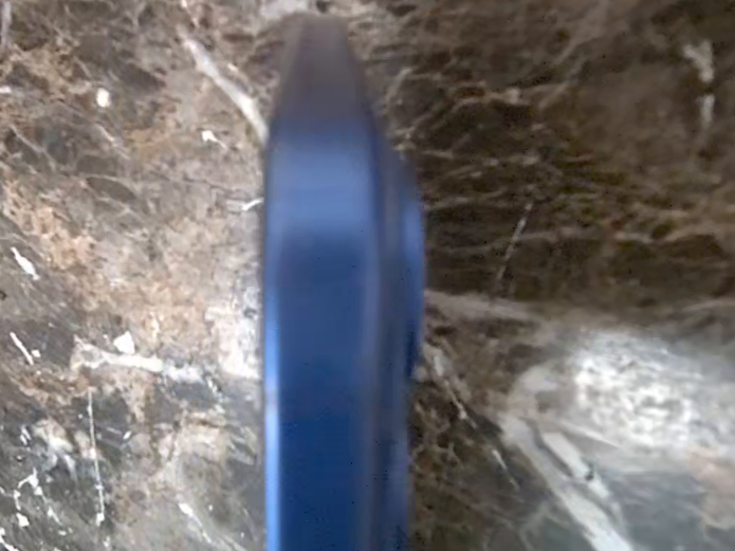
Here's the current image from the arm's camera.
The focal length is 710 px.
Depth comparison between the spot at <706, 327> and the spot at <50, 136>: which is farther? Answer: The spot at <50, 136>
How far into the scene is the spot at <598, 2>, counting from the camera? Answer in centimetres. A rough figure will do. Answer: 10 cm
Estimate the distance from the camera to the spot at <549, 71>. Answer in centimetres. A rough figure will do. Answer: 11 cm
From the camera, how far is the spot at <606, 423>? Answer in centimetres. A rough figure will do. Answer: 13 cm
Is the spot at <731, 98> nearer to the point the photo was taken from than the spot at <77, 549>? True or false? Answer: True
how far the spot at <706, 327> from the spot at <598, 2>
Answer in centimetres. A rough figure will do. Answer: 5 cm
